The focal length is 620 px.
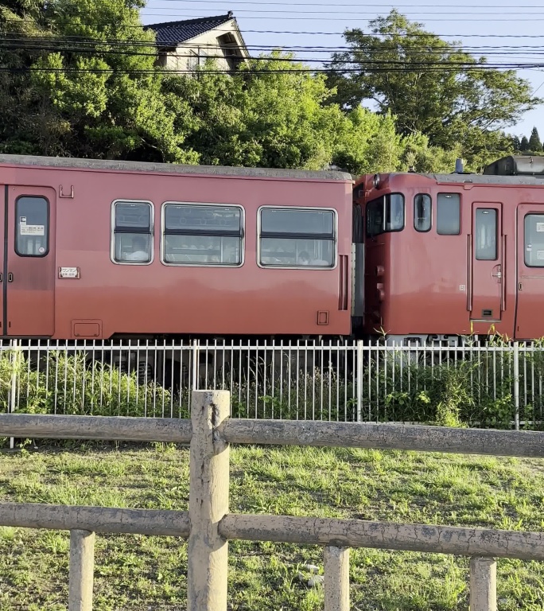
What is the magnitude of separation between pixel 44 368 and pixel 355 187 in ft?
19.6

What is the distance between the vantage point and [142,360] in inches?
369

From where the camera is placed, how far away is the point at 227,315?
29.8 ft

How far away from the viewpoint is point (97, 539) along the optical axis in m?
4.51

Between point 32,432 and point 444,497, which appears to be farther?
point 444,497

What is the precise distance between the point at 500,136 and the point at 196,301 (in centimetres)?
3176

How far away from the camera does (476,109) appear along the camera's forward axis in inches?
1380

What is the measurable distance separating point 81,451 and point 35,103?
1752cm

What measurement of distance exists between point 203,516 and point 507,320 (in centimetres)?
812

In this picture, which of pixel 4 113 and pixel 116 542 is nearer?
pixel 116 542

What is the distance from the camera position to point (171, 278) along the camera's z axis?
29.3 feet

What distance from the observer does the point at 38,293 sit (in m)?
8.65

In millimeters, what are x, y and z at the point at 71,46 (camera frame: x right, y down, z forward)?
(-6423, -8313, 19844)

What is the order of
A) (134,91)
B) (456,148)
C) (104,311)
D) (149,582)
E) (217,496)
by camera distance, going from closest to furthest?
(217,496)
(149,582)
(104,311)
(134,91)
(456,148)

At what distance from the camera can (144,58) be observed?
20172 mm

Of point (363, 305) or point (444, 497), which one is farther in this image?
point (363, 305)

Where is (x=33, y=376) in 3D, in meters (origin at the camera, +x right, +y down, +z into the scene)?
(-3.06, 0.91, 7.90)

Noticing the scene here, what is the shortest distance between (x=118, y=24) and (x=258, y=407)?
16.2 meters

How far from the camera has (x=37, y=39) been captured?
2033 cm

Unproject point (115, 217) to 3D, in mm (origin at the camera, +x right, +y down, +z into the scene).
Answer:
(-2238, -1259, 8852)

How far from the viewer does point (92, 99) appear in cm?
1911

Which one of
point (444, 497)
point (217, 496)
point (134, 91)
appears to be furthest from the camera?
point (134, 91)

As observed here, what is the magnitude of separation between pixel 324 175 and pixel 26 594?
7.07m
